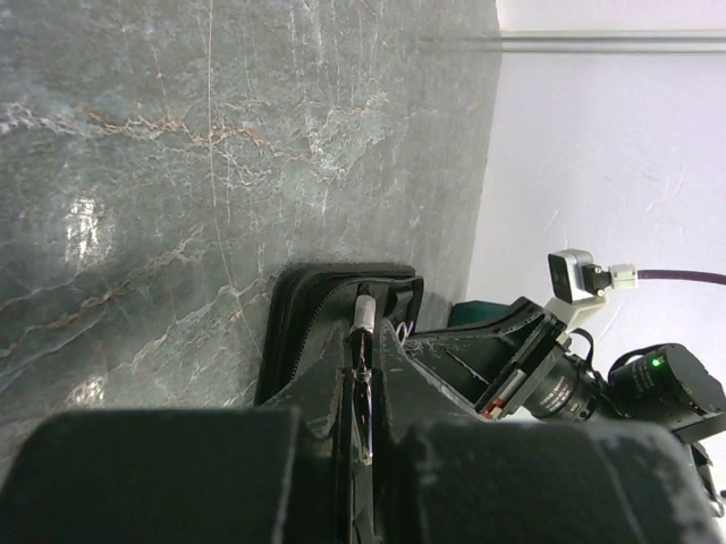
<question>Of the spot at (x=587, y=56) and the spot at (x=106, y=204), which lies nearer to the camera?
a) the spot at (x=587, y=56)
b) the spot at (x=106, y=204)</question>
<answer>b)</answer>
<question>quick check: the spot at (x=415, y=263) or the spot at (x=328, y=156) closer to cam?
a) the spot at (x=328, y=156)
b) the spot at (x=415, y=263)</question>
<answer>a)</answer>
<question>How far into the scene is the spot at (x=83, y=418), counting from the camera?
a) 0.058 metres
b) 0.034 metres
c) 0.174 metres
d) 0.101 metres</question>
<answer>b)</answer>
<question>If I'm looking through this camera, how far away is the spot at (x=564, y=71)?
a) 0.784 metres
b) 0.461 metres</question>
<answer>a)</answer>
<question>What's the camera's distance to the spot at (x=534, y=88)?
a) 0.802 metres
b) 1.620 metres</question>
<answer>a)</answer>
